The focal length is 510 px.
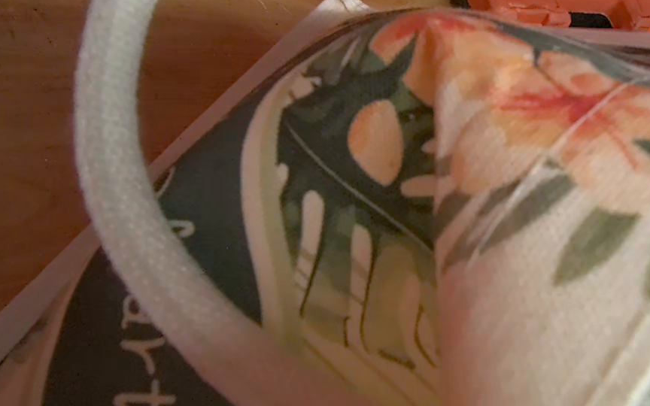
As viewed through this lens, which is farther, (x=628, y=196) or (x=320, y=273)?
(x=320, y=273)

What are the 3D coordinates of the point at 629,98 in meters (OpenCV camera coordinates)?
(0.060, -0.020, 0.088)

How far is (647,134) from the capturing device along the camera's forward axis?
0.260ft

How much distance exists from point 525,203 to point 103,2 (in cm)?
11.3

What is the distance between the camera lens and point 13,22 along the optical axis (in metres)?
0.38

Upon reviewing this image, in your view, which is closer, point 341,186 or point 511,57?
point 511,57

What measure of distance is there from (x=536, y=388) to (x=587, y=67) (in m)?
0.07

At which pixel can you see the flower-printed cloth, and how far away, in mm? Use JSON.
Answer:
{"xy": [565, 252], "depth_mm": 72}

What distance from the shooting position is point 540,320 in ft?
0.23

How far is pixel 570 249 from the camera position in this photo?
7.2 centimetres

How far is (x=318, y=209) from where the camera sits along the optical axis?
146 mm

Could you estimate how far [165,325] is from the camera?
12.9 centimetres

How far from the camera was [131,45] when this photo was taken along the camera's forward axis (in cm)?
14.2

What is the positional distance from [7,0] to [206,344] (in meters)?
0.34

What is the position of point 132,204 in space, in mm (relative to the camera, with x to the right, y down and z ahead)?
(-41, 0, 135)

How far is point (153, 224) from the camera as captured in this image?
5.30 inches

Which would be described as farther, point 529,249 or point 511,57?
point 511,57

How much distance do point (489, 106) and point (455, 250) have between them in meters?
0.03
